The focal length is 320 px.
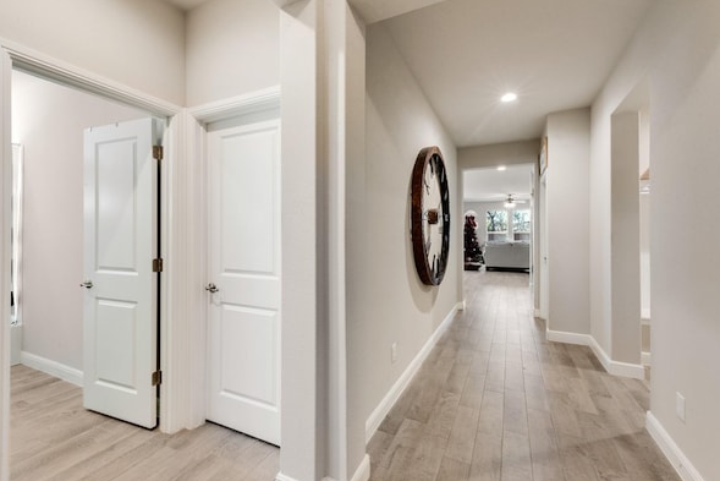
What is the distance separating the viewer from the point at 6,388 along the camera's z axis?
1263 millimetres

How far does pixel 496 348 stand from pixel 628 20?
2.87 metres

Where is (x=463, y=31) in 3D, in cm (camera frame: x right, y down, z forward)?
(71, -142, 214)

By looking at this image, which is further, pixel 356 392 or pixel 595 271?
pixel 595 271

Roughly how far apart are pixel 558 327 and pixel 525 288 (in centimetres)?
365

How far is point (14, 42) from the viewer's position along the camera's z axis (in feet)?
4.27

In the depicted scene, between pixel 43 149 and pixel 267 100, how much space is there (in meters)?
2.50

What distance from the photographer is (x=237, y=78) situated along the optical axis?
6.13 feet

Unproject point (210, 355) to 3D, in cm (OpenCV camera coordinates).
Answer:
(-96, 74, 206)

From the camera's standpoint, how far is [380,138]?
2096mm

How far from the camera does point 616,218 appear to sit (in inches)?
105

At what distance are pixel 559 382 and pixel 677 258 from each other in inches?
57.1

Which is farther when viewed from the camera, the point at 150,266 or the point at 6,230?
the point at 150,266

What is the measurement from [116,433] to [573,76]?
4307 mm

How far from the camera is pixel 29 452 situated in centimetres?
181

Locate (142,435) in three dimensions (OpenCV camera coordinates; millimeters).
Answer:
(-1335, 1193, 1965)

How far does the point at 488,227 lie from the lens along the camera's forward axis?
13732 millimetres

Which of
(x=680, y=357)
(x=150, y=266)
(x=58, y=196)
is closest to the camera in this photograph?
(x=680, y=357)

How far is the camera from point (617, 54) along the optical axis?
238 cm

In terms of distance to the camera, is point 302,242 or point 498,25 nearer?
point 302,242

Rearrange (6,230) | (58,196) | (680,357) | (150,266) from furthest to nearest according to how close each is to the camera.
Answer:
1. (58,196)
2. (150,266)
3. (680,357)
4. (6,230)

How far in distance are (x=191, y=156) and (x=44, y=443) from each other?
1.90 m

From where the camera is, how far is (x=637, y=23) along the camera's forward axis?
2.03 m
